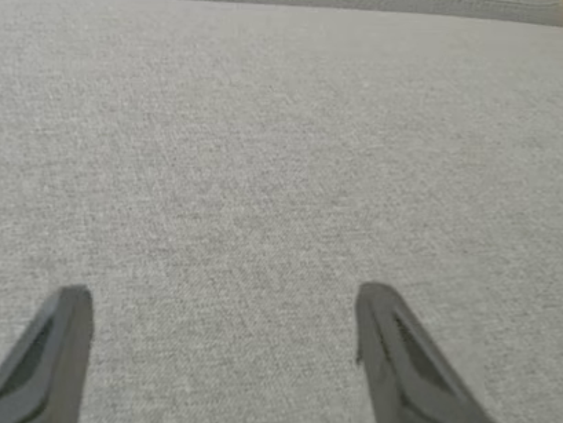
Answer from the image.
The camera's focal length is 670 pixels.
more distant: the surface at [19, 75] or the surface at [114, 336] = surface at [19, 75]
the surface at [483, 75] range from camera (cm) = 35
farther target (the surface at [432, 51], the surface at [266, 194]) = surface at [432, 51]
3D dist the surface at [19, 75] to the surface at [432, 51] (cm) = 22
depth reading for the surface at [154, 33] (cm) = 31
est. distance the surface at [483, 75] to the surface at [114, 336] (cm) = 26
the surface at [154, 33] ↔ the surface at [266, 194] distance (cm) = 13
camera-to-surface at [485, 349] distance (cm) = 19
